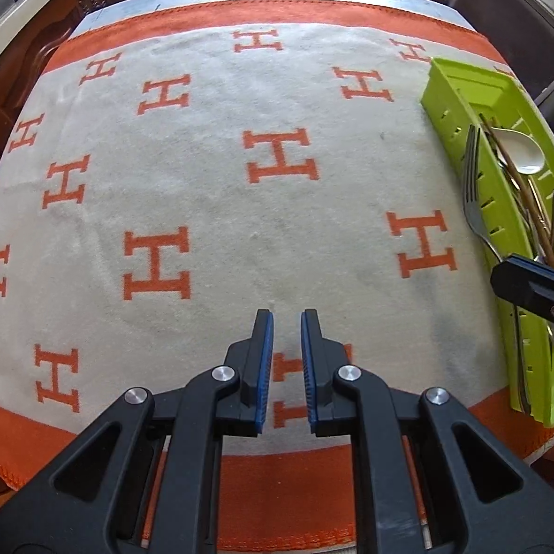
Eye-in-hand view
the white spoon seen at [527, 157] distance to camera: 18 cm
